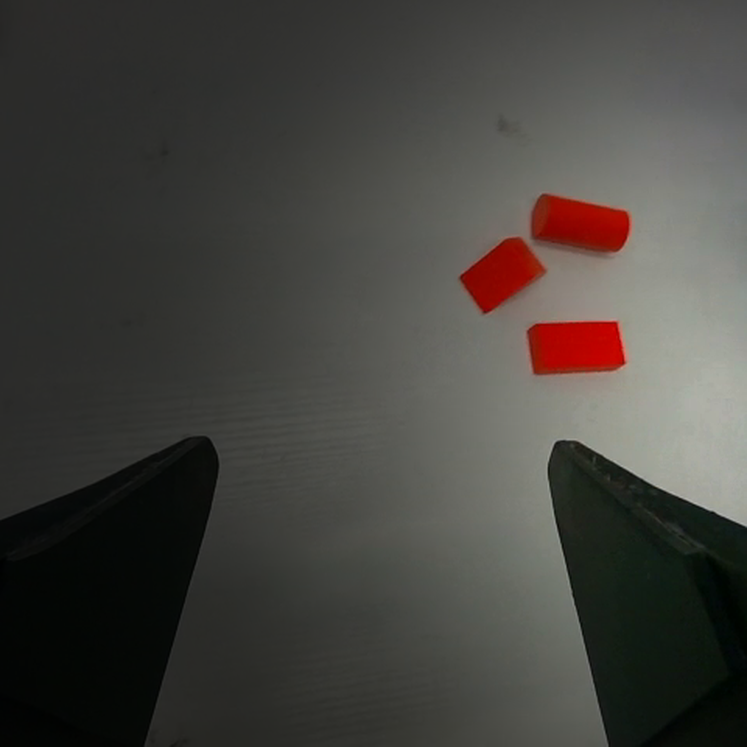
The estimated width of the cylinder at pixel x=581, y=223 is 2.4 cm.
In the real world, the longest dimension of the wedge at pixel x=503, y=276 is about 4.0 cm.
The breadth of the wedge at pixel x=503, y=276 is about 2.6 cm.
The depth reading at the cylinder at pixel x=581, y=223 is 33.4 cm.
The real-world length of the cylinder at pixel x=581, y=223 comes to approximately 5.6 cm.
